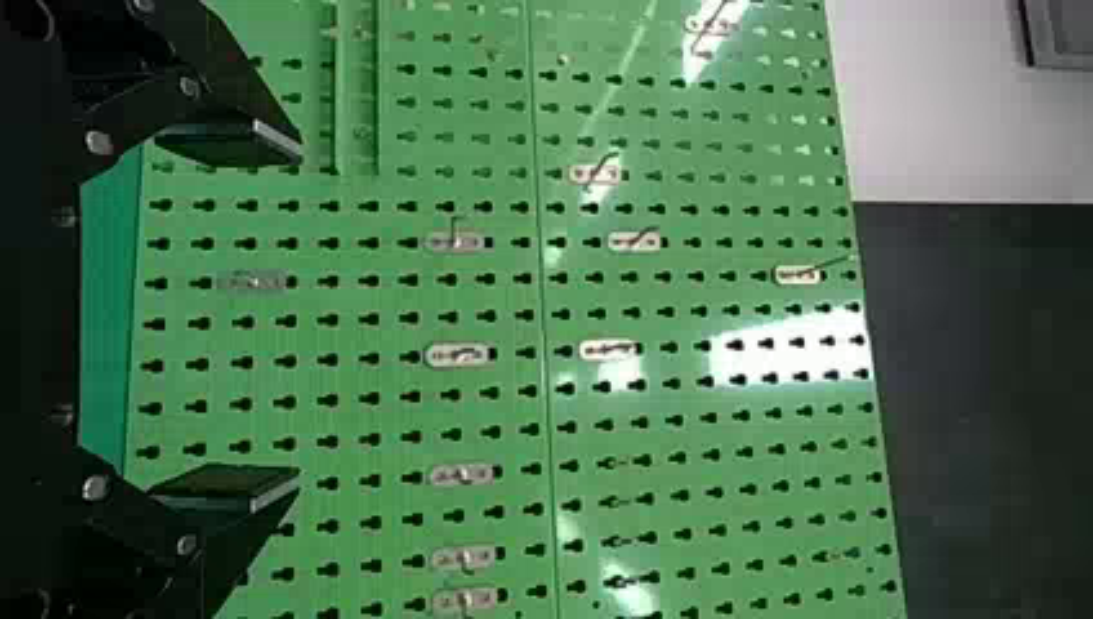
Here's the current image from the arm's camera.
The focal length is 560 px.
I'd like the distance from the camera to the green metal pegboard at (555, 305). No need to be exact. 754 millimetres
